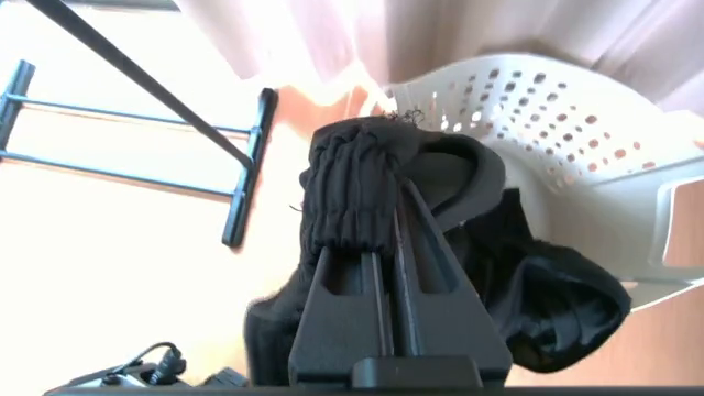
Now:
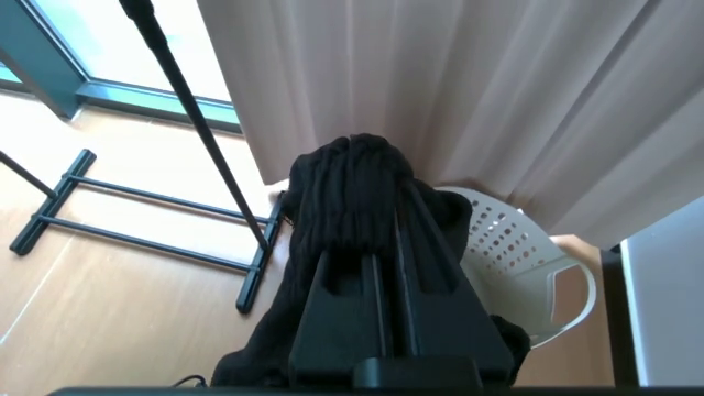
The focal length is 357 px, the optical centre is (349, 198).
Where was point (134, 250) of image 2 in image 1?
[101, 180]
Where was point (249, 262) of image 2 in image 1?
[232, 187]
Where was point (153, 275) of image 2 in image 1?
[124, 208]
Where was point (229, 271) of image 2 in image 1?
[209, 197]
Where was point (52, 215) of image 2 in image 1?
[2, 147]
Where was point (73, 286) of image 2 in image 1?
[34, 227]
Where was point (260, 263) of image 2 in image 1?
[245, 186]
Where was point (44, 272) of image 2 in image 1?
out of view
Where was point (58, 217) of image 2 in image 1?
[9, 149]
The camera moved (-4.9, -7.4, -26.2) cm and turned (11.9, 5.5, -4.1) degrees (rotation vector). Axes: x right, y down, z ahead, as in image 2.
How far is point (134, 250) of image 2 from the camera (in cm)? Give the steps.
In image 1: (101, 180)
Lens distortion: small
Without the rotation = (101, 180) rotated by (-11.9, -5.5, 4.1) degrees = (44, 235)
Parallax in x = 44 − 134 = -90 px
Pixels from centre = 44 − 349 = -305 px
Depth = (focal length × move right − pixels from centre × move ahead) / parallax = (357 × (-4.9) − (-305) × (-26.2)) / (-90) = (-1749.3 − 7991) / (-90) = -9740.3 / (-90) = 108.2 cm
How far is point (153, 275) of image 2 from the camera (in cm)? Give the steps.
In image 1: (124, 208)
Lens distortion: small
Without the rotation = (124, 208) rotated by (-11.9, -5.5, 4.1) degrees = (64, 268)
Parallax in x = 64 − 153 = -89 px
Pixels from centre = 64 − 349 = -285 px
Depth = (focal length × move right − pixels from centre × move ahead) / parallax = (357 × (-4.9) − (-285) × (-26.2)) / (-89) = (-1749.3 − 7467) / (-89) = -9216.3 / (-89) = 103.6 cm
